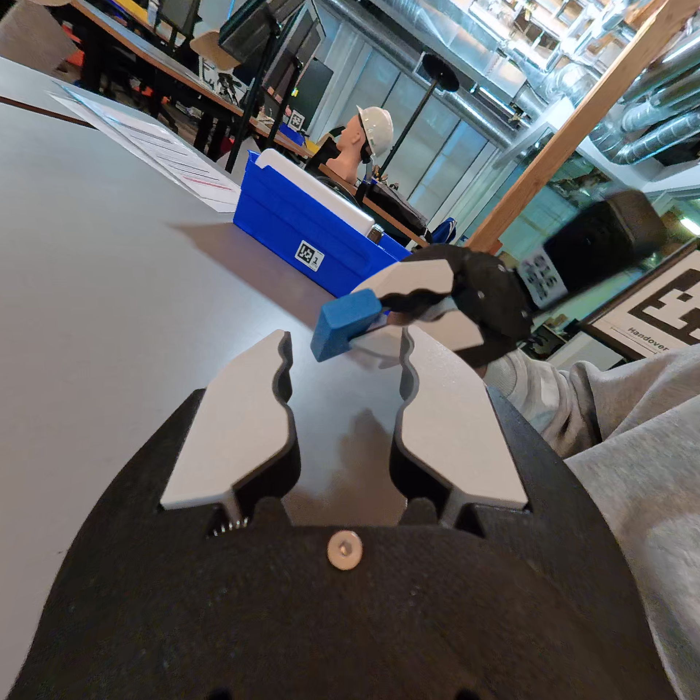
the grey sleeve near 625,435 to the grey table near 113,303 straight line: 402 millimeters
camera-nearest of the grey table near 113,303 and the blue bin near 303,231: The grey table
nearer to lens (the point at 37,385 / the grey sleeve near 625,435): The point at 37,385
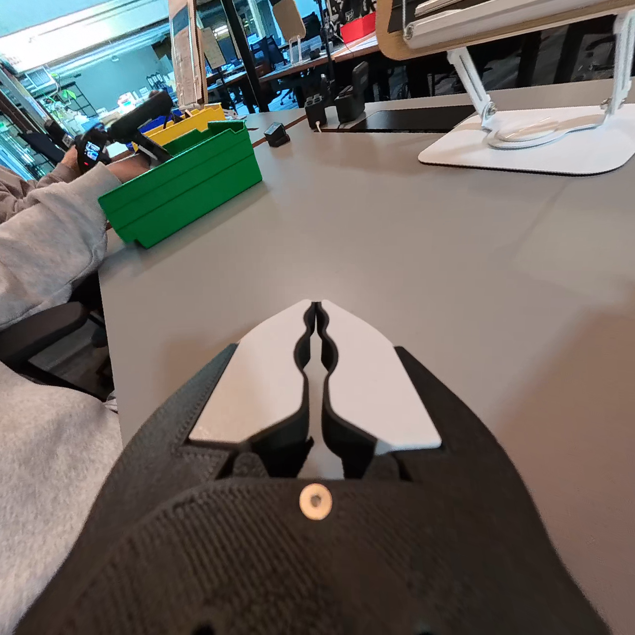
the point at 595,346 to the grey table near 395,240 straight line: 183 millimeters
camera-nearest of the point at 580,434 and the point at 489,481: The point at 489,481
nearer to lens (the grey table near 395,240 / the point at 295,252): The grey table near 395,240
